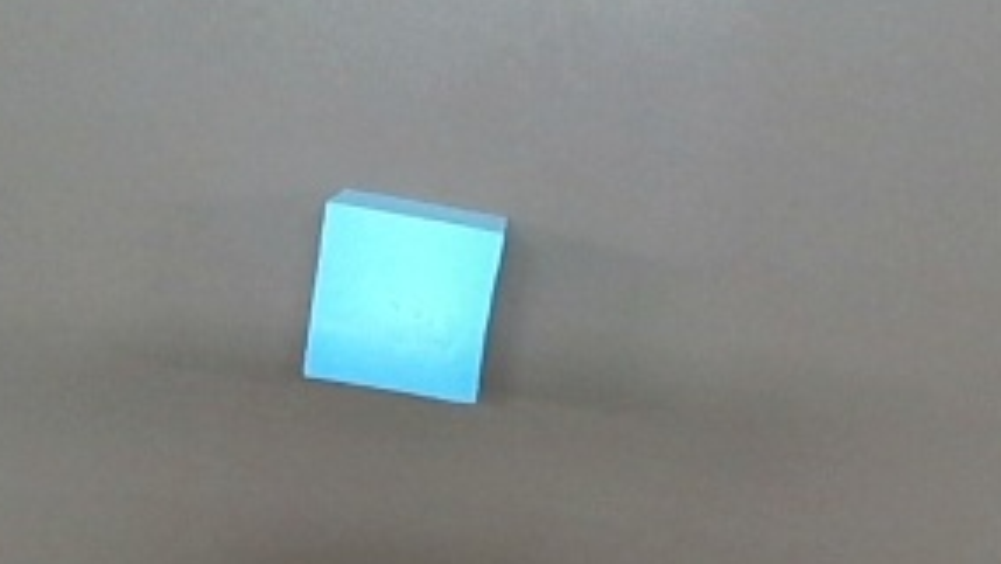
- Could you tell me the width of the sky-blue cube?
- 2.3 inches.
- Along the viewing direction, how far away is the sky-blue cube?
- 17.9 inches.
